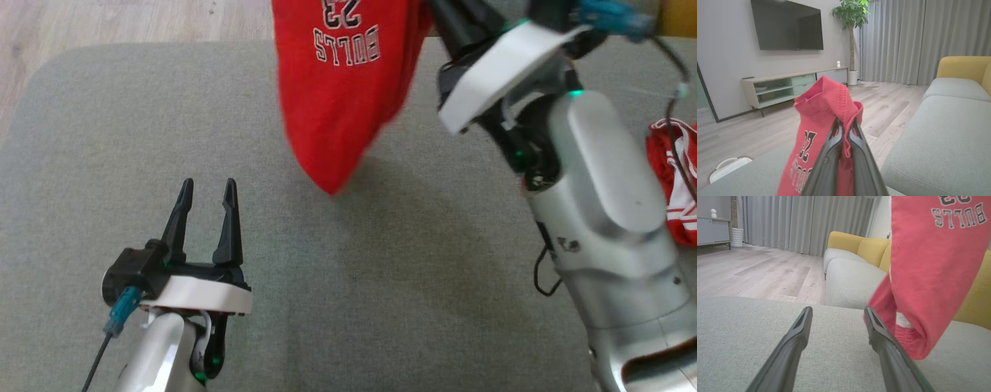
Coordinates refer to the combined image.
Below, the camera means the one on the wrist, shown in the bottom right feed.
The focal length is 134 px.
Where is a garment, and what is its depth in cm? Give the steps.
Pixel: (938, 264)
Opposite edges: (891, 246), (972, 282)
Apparent size = √((972 - 891)² + (282 - 246)²) = 89 px
Real size ≈ 9.8 cm
Distance = focal length × real size / apparent size = 134 × 9.8 / 89 = 14.8 cm
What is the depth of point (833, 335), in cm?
27.7
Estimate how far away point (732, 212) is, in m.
2.395
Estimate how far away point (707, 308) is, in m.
0.299
